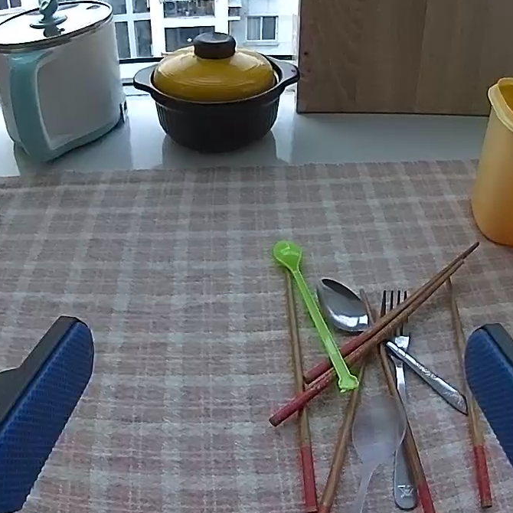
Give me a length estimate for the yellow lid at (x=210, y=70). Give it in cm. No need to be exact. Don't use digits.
Fourteen centimetres.

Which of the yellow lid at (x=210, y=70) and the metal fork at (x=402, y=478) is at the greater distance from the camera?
The yellow lid.

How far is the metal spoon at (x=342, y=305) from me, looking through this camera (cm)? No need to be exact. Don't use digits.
Thirty-seven centimetres.

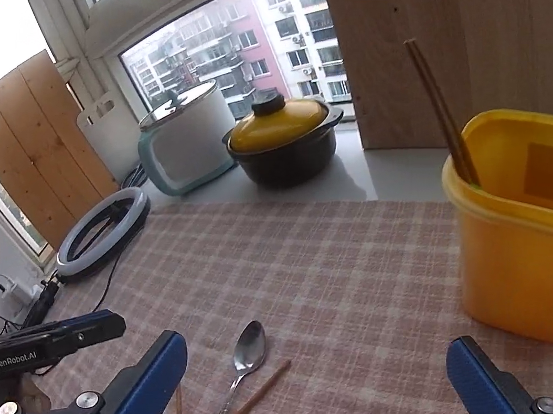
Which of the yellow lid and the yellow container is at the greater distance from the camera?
The yellow lid.

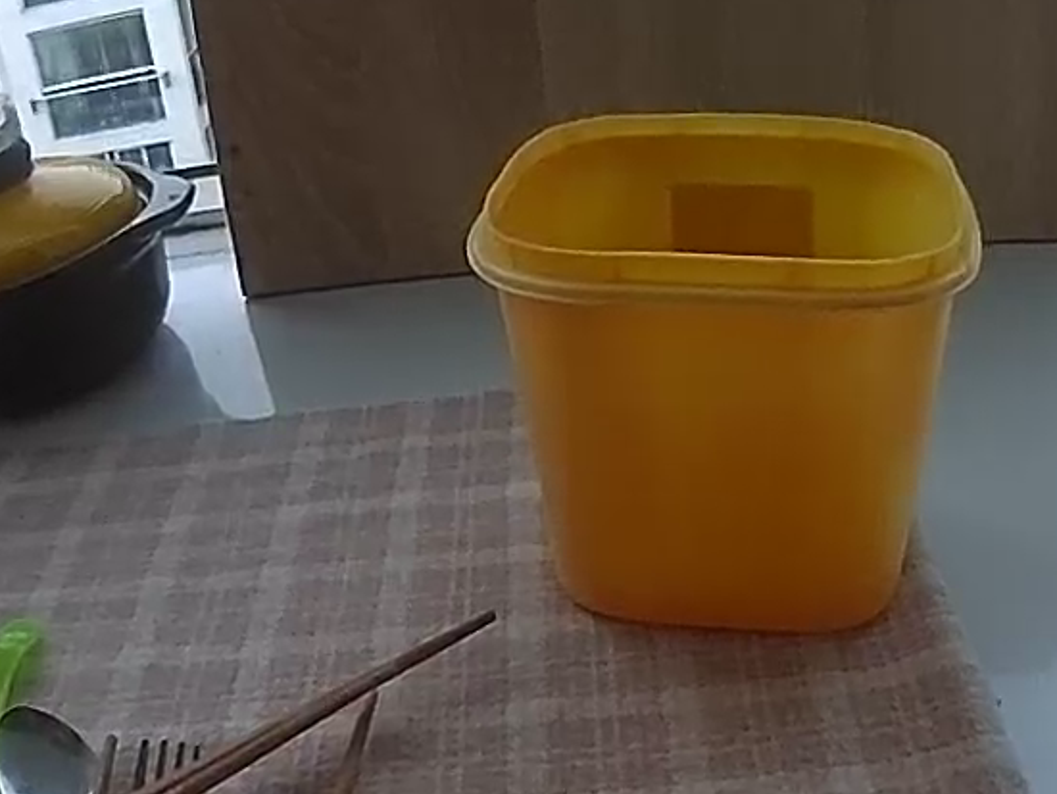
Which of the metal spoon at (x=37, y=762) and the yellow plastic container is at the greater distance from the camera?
The metal spoon.

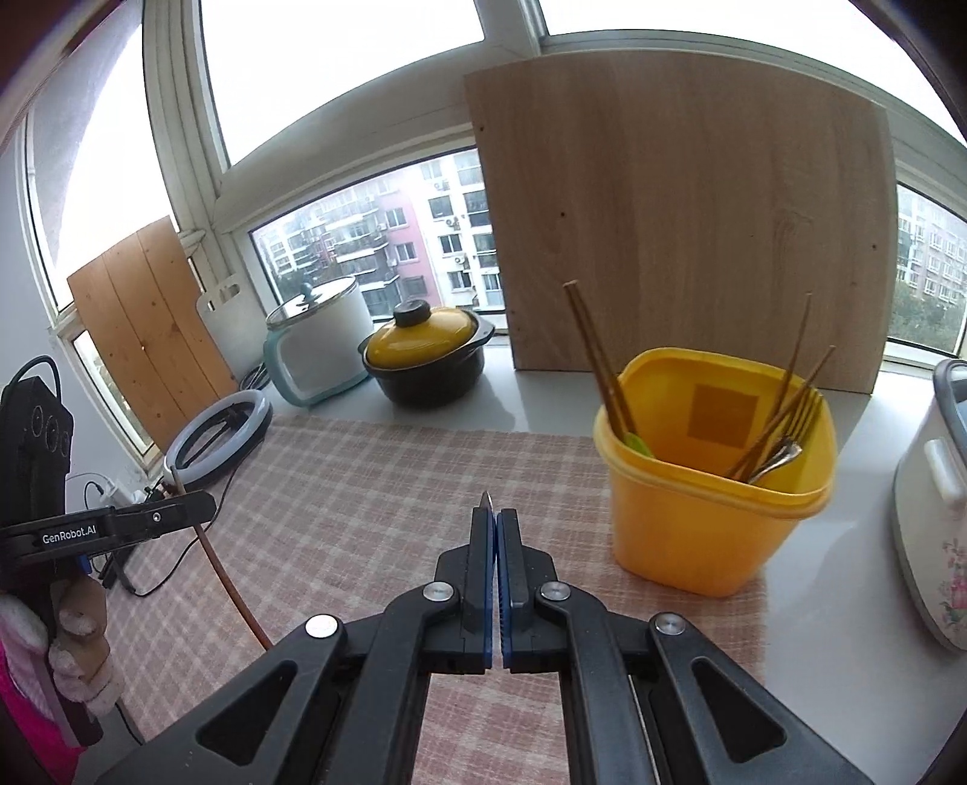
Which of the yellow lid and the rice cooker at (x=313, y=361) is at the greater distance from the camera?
The rice cooker.

